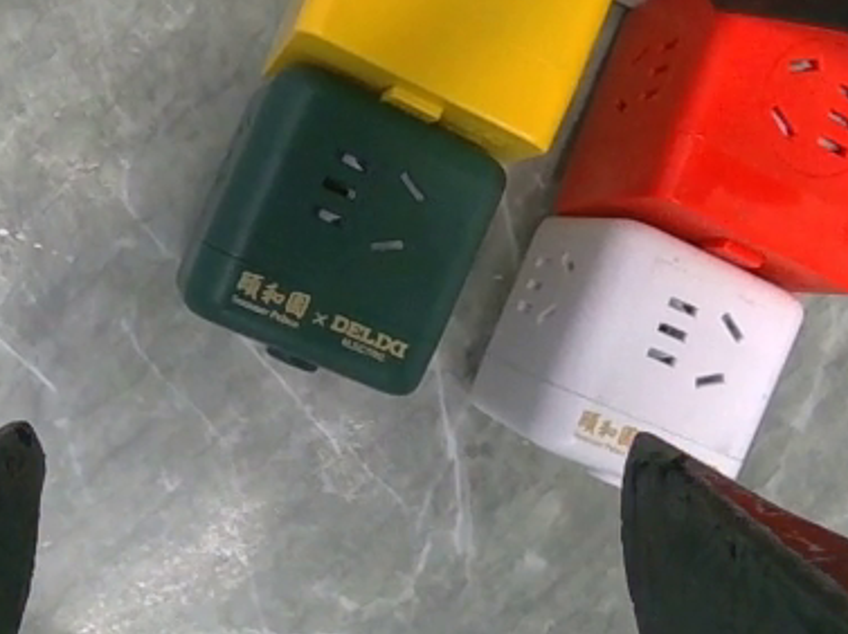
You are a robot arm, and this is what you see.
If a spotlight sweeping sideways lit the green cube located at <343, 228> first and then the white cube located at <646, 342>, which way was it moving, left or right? right
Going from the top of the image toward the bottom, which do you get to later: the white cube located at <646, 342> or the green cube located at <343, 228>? the white cube
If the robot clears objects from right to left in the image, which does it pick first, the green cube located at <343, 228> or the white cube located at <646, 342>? the white cube
